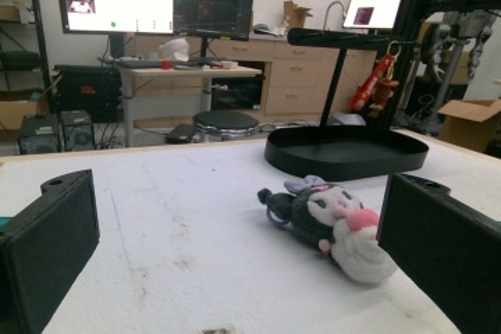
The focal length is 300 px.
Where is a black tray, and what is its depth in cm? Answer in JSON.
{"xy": [341, 152], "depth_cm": 53.6}
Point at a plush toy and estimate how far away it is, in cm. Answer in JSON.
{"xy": [327, 215], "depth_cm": 25.9}
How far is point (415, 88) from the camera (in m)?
3.525
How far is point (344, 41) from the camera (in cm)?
47.1
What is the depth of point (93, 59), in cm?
279.7
